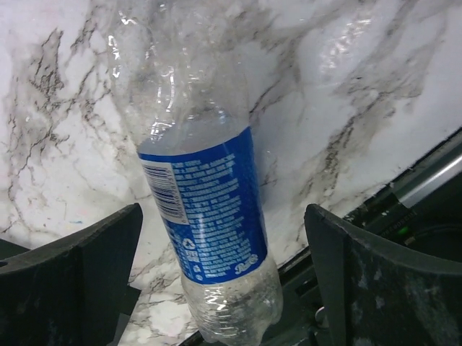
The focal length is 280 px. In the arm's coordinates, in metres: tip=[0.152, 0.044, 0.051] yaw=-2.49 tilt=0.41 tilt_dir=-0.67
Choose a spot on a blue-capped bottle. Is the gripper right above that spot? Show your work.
Blue-capped bottle: pixel (178, 83)
Spot straight below the gripper: (222, 212)
Error right in the image ≈ -0.028 m
Error up in the image ≈ 0.059 m
Image right, in the arm's axes = (cos(yaw), sin(yaw)) = (cos(-2.49), sin(-2.49)) = (-0.795, -0.606)
Image up, in the arm's axes = (-sin(yaw), cos(yaw)) = (0.606, -0.795)
Move = error right × image right + error up × image up = -0.028 × (-0.795, -0.606) + 0.059 × (0.606, -0.795) = (0.058, -0.030) m
New position = tip + move = (0.152, 0.044) + (0.058, -0.030) = (0.210, 0.014) m
Distance to move = √(0.058² + (-0.030)²) = 0.065 m
Lined up (within 0.02 m)? 0.065 ≥ 0.02, so no
